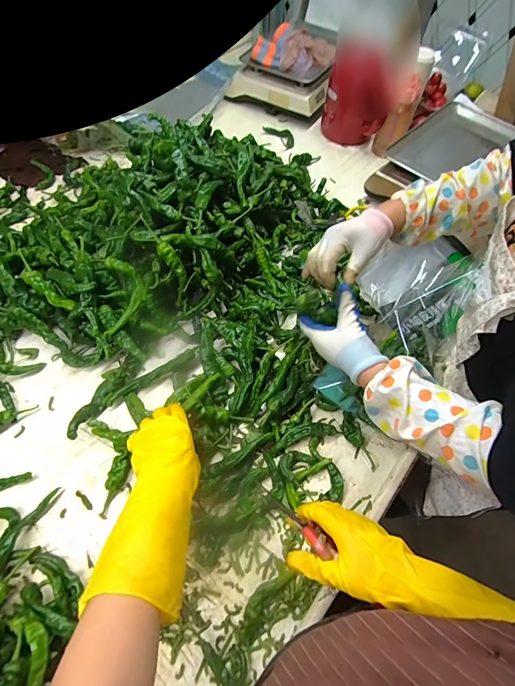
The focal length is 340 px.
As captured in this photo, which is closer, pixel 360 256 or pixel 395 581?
pixel 395 581

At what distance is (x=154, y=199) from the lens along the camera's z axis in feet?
1.754

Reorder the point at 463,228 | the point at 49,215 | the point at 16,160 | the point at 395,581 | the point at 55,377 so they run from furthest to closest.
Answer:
the point at 16,160 > the point at 49,215 > the point at 55,377 > the point at 463,228 > the point at 395,581

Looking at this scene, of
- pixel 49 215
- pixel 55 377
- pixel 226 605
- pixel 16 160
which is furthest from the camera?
pixel 16 160

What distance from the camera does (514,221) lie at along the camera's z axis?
439mm

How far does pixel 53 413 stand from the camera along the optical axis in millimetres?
566

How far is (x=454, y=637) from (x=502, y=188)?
1.820 feet

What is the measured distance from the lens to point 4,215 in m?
0.757

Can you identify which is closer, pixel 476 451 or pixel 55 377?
pixel 476 451

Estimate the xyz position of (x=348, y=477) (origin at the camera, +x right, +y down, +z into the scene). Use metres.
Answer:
(0.145, 0.215, 0.540)

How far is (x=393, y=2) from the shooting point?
108.2 cm

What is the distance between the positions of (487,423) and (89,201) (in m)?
0.795

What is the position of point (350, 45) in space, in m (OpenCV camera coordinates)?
(0.241, -0.775, 0.882)

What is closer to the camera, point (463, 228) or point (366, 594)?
point (366, 594)

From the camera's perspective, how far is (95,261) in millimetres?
607

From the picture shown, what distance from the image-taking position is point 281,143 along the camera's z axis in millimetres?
966

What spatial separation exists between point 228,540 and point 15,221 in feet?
2.636

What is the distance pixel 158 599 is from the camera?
308 millimetres

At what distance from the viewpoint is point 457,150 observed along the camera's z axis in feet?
2.747

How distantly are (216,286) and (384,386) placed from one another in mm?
332

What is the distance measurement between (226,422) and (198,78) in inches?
49.21

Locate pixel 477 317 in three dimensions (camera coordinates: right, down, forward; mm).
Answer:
(276, -32, 425)

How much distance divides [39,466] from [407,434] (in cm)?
53.9
